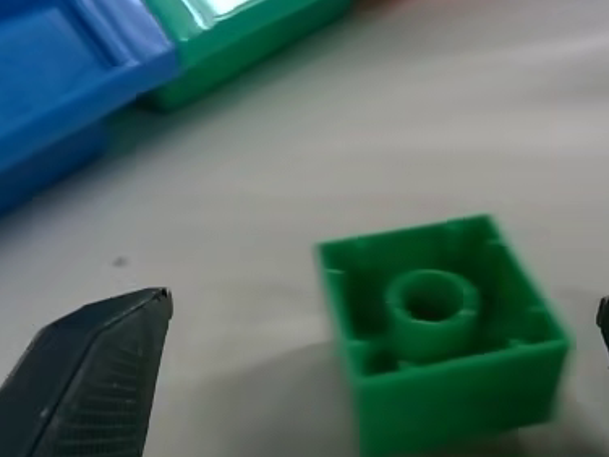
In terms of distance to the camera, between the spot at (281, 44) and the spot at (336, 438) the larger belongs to the spot at (281, 44).
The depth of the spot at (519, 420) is 3.5 inches.
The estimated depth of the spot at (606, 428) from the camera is 3.7 inches.
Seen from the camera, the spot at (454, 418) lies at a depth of 3.5 inches.
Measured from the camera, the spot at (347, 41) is 8.8 inches away.
